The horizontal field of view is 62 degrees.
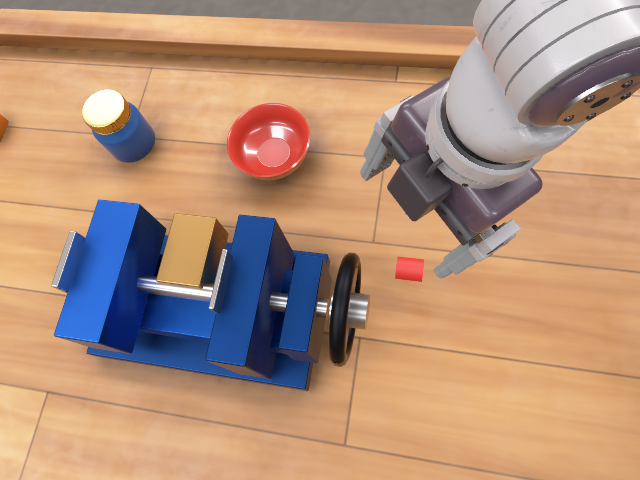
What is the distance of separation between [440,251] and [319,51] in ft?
1.083

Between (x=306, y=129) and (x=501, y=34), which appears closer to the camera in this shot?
(x=501, y=34)

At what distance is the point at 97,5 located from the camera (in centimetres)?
205.8

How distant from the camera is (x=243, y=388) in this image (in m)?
0.625

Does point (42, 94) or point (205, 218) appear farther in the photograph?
point (42, 94)

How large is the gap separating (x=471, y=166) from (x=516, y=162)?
0.077ft

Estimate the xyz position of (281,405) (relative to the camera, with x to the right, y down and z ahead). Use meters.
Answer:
(-0.044, 0.190, 0.613)

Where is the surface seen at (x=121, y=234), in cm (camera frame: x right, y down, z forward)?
(-20.7, -0.6, 55.8)

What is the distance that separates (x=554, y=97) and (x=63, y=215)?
2.260 feet

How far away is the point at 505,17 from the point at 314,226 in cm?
47.3

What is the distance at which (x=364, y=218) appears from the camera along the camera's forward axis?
26.77 inches

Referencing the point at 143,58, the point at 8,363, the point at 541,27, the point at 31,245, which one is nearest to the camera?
the point at 541,27

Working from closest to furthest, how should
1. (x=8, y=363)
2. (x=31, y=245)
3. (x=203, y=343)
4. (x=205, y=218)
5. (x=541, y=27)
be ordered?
(x=541, y=27) → (x=205, y=218) → (x=203, y=343) → (x=8, y=363) → (x=31, y=245)

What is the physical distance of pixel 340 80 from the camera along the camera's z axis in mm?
758

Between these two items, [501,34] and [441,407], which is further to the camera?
[441,407]

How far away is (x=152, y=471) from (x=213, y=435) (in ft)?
0.258

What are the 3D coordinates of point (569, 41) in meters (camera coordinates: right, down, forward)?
(0.097, -0.077, 0.208)

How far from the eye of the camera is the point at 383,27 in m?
0.743

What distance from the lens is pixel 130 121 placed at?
70.1 cm

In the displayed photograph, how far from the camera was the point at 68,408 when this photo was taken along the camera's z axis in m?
0.644

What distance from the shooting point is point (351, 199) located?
69.1 centimetres

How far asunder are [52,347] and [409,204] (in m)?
0.537

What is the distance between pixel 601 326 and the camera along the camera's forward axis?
598 millimetres
